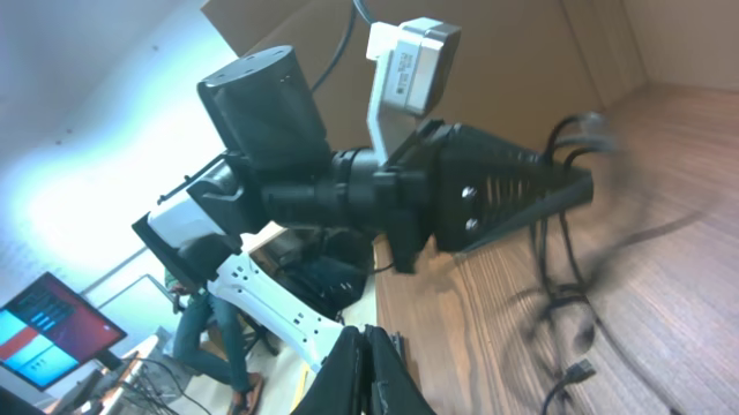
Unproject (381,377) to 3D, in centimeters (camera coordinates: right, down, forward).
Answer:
(0.3, 3.0, 6.6)

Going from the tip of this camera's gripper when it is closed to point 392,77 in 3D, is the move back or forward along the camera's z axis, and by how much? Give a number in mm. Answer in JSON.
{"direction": "forward", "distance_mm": 93}

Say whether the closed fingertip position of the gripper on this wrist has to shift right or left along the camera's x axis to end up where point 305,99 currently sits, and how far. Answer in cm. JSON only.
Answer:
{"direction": "left", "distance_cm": 3.7}

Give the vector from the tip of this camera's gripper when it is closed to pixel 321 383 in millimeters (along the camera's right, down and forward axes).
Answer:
(-7, -5, -31)

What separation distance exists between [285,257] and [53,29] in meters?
1.877

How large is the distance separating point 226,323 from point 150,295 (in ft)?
3.116

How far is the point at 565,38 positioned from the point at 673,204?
1.531ft

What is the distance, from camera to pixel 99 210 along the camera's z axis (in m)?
2.566

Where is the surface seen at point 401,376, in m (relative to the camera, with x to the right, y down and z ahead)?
(0.006, 0.030, 0.066)

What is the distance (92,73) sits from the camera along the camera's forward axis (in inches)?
87.86

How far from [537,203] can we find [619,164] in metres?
0.650

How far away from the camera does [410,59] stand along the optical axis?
0.181 meters

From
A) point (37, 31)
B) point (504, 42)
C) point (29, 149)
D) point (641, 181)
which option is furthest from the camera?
point (29, 149)

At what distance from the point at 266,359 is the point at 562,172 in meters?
2.794

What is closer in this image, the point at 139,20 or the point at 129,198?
the point at 139,20

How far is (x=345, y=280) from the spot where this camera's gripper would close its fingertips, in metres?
2.350

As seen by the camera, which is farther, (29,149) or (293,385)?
(29,149)

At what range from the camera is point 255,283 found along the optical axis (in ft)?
1.635

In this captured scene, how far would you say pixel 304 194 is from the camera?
247 mm

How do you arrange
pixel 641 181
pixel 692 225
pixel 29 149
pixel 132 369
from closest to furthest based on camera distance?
1. pixel 692 225
2. pixel 641 181
3. pixel 132 369
4. pixel 29 149

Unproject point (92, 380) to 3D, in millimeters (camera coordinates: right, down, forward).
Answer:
(-1238, 793, 1683)

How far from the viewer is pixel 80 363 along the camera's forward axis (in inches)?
67.79

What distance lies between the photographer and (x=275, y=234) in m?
2.259

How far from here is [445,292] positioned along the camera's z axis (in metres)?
0.730

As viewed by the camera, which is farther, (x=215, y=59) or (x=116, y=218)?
(x=116, y=218)

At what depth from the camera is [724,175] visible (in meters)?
0.554

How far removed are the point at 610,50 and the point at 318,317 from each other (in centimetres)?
86.9
